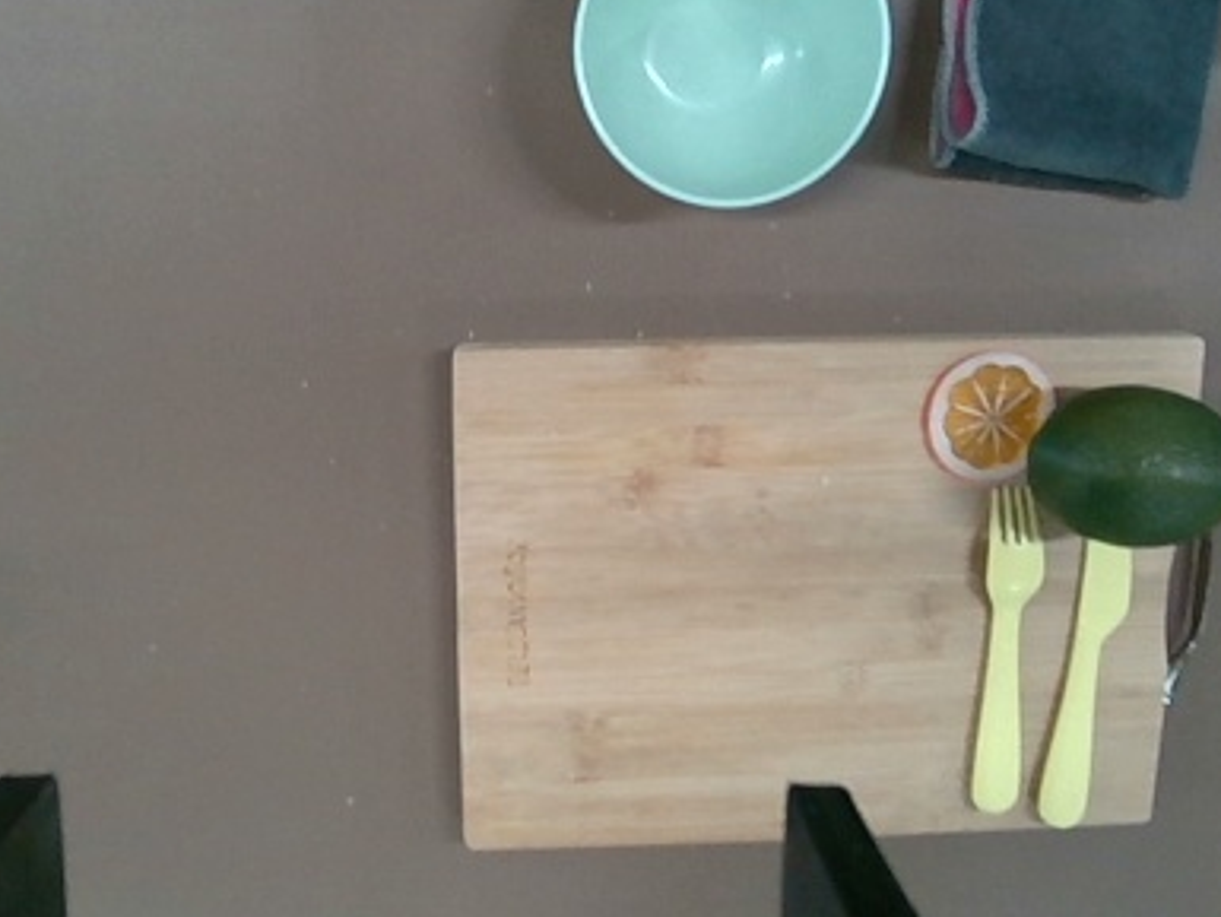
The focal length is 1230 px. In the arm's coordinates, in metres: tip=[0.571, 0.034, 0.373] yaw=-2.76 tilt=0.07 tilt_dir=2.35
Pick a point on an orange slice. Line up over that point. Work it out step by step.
Orange slice: at (991, 407)
Spot straight below the gripper: (456, 353)
Error right in the picture ~ 0.230 m
Error up in the picture ~ -0.028 m
Picture right, in the arm's axes = (cos(yaw), sin(yaw)) = (cos(-2.76), sin(-2.76)) = (-0.928, -0.372)
Picture up, in the arm's axes = (-sin(yaw), cos(yaw)) = (0.372, -0.928)
Move = error right * picture right + error up * picture up = 0.230 * (-0.928, -0.372) + (-0.028) * (0.372, -0.928) = (-0.224, -0.060) m
Goal = tip + move = (0.571, 0.034) + (-0.224, -0.060) = (0.347, -0.026) m
Length of the move = sqrt((-0.224)**2 + (-0.060)**2) = 0.232 m
Lined up to begin with (within 0.02 m)? 0.232 >= 0.02, so no
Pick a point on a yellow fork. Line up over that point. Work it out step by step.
Yellow fork: at (1010, 512)
Spot straight below the gripper: (456, 353)
Error right in the picture ~ 0.241 m
Error up in the picture ~ -0.075 m
Picture right, in the arm's axes = (cos(yaw), sin(yaw)) = (cos(-2.76), sin(-2.76)) = (-0.928, -0.372)
Picture up, in the arm's axes = (-sin(yaw), cos(yaw)) = (0.372, -0.928)
Move = error right * picture right + error up * picture up = 0.241 * (-0.928, -0.372) + (-0.075) * (0.372, -0.928) = (-0.252, -0.020) m
Goal = tip + move = (0.571, 0.034) + (-0.252, -0.020) = (0.319, 0.014) m
Length of the move = sqrt((-0.252)**2 + (-0.020)**2) = 0.253 m
Lined up to begin with (within 0.02 m)? 0.253 >= 0.02, so no
